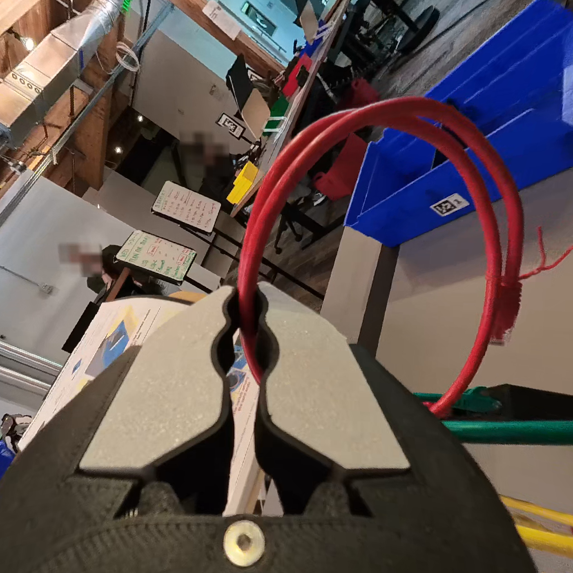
**Question:** Is the distance from the camera to point x=547, y=154 smaller than the distance from the camera to point x=210, y=509?
A: Yes B: No
**Answer:** B

**Question:** farther from camera: point x=413, y=74 than point x=341, y=79?
A: Yes B: No
**Answer:** B

**Question:** What's the z-distance of point x=108, y=456 from the camera?
A: 1.6 centimeters B: 0.9 centimeters C: 5.8 centimeters D: 3.1 centimeters
**Answer:** C

**Question:** Tell me the distance between the camera and point x=119, y=337.
A: 46.9 centimeters B: 4.6 centimeters C: 21.6 centimeters D: 10.0 centimeters
**Answer:** A

